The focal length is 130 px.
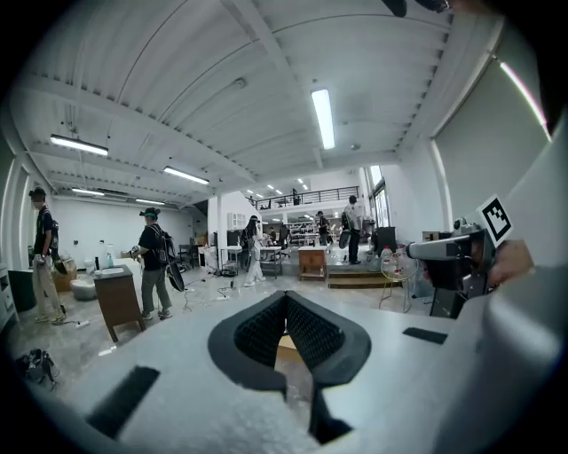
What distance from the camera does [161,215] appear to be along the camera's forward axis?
4381 millimetres

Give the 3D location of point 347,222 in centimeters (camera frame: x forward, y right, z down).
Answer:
(303.6, 151.7, -6.9)

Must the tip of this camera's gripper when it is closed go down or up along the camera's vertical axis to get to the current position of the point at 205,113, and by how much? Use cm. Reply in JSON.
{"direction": "up", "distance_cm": 167.3}

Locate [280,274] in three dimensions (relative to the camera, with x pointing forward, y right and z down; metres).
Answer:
(3.566, -0.119, 1.373)

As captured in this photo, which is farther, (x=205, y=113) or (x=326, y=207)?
(x=326, y=207)

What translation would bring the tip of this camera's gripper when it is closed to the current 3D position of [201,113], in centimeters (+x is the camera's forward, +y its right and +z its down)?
(128.6, -120.7, -167.1)

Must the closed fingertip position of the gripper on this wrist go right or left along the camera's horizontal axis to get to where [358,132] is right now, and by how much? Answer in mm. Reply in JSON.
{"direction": "right", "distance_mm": 1378}

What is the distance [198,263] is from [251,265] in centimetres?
320.3

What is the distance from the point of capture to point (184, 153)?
2247 millimetres

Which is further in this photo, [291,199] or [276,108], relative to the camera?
[291,199]

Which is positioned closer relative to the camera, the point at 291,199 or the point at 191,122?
the point at 191,122

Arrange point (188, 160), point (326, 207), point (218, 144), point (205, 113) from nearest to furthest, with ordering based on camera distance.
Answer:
point (205, 113)
point (218, 144)
point (188, 160)
point (326, 207)

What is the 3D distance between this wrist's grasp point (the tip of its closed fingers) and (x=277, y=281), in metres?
3.244

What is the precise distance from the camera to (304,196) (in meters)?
7.074

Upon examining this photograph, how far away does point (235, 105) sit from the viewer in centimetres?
140.1

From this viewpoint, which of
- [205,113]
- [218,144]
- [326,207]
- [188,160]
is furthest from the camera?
[326,207]

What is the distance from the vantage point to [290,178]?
11.862 feet

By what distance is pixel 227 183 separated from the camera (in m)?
4.165

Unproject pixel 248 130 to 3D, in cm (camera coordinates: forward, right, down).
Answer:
(197.5, -62.1, -162.2)

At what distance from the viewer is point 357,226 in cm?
295.1

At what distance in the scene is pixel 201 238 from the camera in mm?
4648

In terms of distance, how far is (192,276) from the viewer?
10.875ft

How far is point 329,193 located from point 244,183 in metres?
4.664

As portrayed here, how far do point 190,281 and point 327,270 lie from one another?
3472 millimetres

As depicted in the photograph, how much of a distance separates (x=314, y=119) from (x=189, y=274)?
16.261 feet

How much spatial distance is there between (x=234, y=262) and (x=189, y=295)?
205.6 centimetres

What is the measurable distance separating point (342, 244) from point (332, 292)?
1262mm
